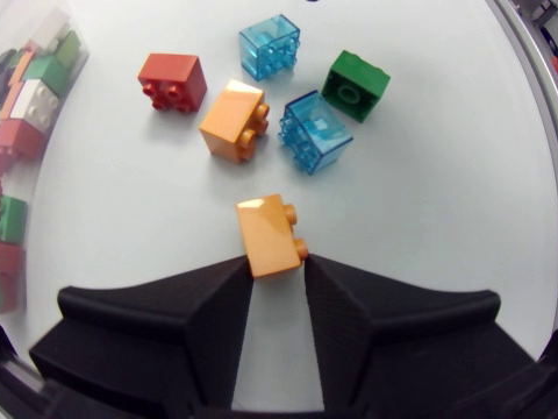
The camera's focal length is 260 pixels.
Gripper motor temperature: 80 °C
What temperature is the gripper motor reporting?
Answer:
80 °C
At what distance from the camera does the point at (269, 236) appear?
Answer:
Somewhere near 99 mm.
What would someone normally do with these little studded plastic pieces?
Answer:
Build things by stacking them
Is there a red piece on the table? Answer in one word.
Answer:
Yes
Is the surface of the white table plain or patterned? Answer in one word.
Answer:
Plain
